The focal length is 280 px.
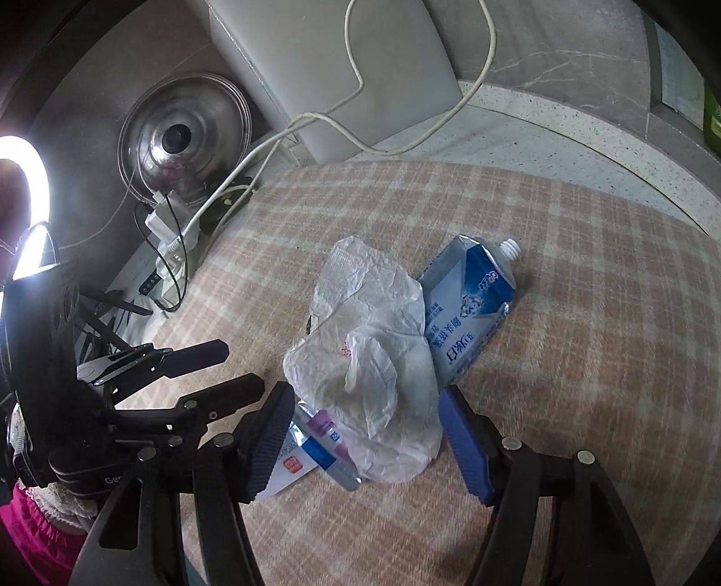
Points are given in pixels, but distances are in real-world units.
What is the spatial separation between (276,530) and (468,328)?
0.178 metres

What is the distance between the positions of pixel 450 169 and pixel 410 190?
0.050m

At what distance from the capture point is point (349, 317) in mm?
142

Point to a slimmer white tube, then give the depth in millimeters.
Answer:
[297,463], 144 millimeters

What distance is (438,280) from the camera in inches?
5.93

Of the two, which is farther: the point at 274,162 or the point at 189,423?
the point at 274,162

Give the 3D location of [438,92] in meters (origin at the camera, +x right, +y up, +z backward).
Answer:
(0.118, 0.347, -0.324)

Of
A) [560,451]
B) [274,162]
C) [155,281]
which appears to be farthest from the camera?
[274,162]

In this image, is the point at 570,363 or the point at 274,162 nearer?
the point at 570,363

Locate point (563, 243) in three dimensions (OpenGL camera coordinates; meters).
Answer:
(0.149, 0.052, -0.164)

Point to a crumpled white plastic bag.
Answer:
(375,361)

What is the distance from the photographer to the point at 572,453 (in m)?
0.098

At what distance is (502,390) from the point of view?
0.137 metres

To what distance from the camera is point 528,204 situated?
0.193 m

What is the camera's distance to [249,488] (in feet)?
0.208

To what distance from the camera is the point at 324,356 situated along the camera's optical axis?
13.4 centimetres

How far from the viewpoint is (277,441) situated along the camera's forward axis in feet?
0.302

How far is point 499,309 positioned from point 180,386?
29.4 centimetres

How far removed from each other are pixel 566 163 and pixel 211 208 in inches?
21.49
